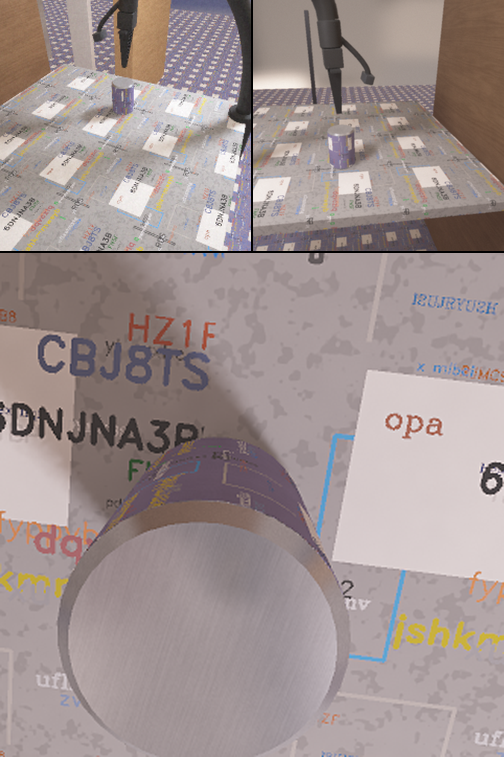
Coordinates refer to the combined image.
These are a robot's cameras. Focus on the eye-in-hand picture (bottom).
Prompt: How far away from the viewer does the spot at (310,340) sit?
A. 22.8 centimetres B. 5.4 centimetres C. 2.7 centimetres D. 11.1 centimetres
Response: A

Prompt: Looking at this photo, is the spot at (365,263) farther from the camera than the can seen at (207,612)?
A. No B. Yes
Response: B

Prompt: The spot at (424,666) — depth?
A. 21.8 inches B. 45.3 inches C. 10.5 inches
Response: C

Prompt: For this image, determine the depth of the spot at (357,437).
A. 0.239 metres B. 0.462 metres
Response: A

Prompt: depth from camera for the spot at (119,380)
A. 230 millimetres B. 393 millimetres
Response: A

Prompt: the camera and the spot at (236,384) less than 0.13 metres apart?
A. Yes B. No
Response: B

